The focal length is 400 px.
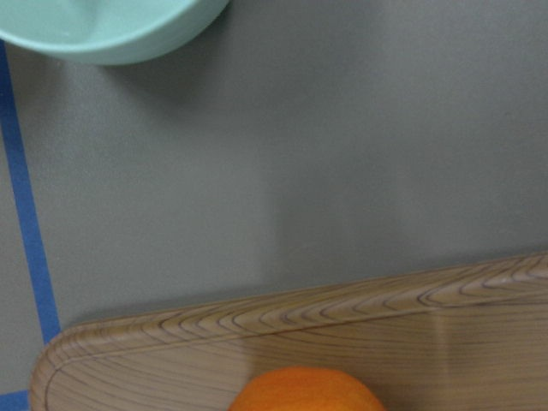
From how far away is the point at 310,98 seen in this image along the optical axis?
184 millimetres

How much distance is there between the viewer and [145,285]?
18.8 cm

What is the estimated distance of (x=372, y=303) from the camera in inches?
6.67

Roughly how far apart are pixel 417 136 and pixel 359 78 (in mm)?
37

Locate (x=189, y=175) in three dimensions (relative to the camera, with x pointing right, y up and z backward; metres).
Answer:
(-0.040, 0.015, -0.188)

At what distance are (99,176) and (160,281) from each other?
5.9cm

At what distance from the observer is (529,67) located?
17.5 cm

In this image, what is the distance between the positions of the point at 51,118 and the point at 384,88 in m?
0.161

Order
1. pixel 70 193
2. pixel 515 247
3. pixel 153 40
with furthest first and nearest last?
pixel 70 193, pixel 515 247, pixel 153 40

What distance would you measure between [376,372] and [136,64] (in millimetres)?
178

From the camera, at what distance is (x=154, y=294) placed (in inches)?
7.39

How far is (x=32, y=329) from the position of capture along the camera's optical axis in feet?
0.633

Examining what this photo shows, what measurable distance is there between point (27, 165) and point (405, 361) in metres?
0.199

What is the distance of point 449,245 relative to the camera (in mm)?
176

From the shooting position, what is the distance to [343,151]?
0.182 metres

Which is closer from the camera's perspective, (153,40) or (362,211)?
(153,40)

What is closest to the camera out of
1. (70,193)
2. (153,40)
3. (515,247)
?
(153,40)

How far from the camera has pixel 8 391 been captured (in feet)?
0.632

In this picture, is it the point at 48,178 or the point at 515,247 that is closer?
the point at 515,247

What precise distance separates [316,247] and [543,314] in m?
0.096

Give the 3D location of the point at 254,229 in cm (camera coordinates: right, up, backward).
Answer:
(-0.9, -1.0, -18.4)

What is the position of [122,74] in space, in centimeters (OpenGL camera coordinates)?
(-7.3, 6.4, -19.3)

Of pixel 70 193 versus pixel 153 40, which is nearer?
pixel 153 40
